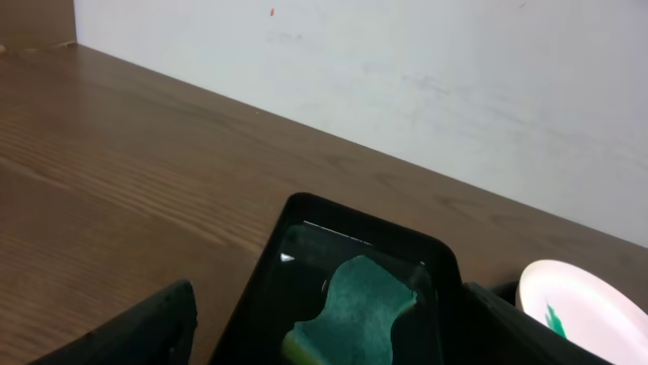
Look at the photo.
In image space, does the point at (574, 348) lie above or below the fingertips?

Below

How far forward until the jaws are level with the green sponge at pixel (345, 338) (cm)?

9.4 centimeters

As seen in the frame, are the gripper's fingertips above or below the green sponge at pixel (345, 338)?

Above

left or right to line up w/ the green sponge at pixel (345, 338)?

Right

